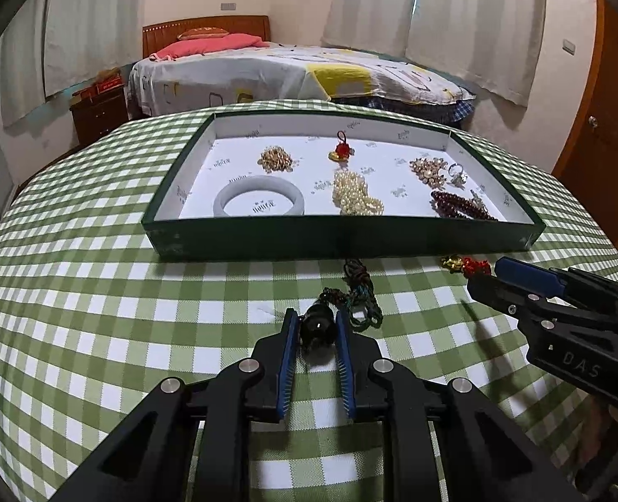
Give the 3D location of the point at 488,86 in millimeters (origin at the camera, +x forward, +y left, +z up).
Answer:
(1068, -1116, 1043)

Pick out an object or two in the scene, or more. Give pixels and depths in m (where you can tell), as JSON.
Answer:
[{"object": "red charm", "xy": [467, 265], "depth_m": 0.162}, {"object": "green tray", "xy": [341, 239], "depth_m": 0.153}, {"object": "dark corded necklace", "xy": [358, 291]}]

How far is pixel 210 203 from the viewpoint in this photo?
0.646 feet

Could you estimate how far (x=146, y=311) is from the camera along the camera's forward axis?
12.8cm

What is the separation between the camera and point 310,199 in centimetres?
20.8

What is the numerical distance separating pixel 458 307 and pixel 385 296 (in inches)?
2.06

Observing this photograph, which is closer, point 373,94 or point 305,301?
point 305,301

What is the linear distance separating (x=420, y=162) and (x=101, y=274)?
32.1 cm

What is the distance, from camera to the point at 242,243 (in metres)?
0.148

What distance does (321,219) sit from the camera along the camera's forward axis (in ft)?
0.459

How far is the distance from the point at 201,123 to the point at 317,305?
34.2 centimetres

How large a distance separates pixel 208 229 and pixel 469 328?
16.9cm

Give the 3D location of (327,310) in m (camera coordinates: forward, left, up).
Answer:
(0.125, -0.009, -0.029)

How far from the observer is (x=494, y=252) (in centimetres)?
18.3

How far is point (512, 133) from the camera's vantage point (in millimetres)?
1137

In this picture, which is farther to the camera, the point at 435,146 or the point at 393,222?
the point at 435,146

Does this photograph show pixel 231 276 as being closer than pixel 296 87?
Yes

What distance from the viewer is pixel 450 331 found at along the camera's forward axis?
0.434 ft
